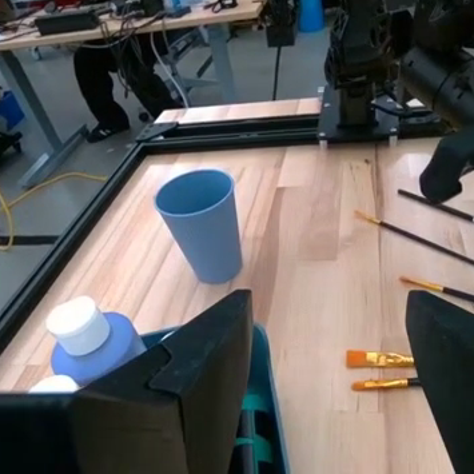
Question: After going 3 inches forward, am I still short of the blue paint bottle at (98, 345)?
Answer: yes

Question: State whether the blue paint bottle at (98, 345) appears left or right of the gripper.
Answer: left

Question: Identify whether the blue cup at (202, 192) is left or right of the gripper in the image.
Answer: left

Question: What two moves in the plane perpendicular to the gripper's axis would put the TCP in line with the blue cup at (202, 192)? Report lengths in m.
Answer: left 0.109 meters, down 0.058 meters

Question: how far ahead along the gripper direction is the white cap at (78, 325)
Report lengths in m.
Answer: 0.107 meters

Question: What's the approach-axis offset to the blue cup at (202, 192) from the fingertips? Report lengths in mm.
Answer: 356 millimeters

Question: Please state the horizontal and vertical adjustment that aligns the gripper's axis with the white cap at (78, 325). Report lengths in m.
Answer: left 0.128 meters, down 0.069 meters

